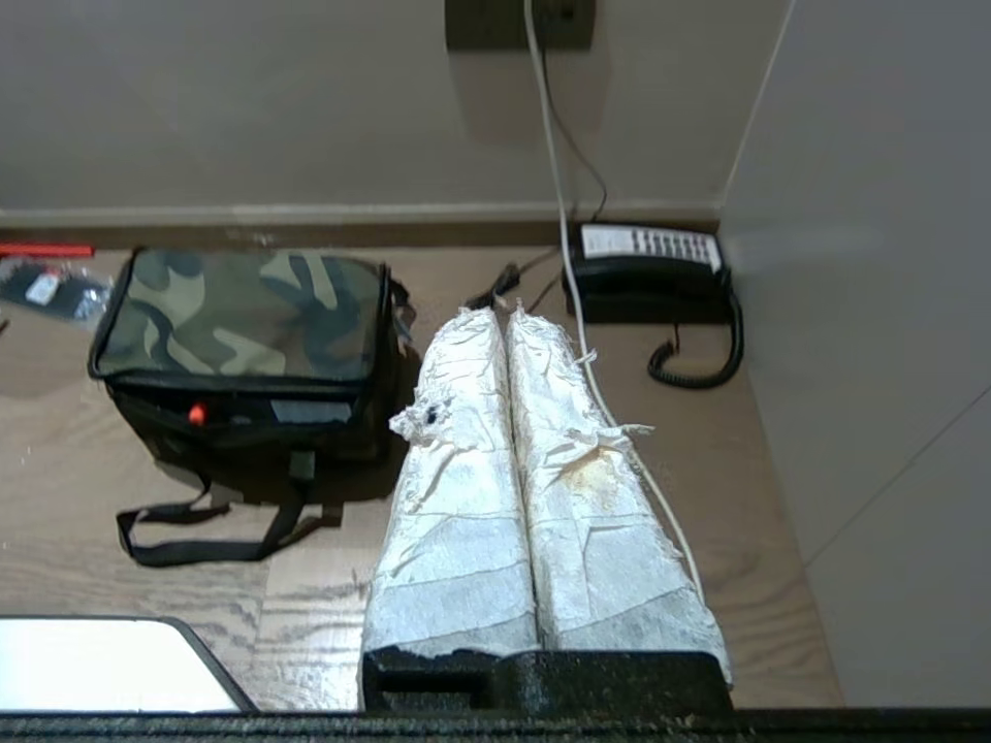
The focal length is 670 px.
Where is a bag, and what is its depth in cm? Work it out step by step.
Pixel: (247, 347)
Opposite edges: (245, 561), (250, 251)
Apparent span = √((250 − 245)² + (561 − 251)²) = 310 px
Physical span ≈ 36.0 cm
Distance = focal length × physical span ÷ apparent span = 670 × 36.0 ÷ 310 = 77.8 cm
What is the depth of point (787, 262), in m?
0.78
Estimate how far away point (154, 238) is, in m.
1.06
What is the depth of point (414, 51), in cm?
80.6
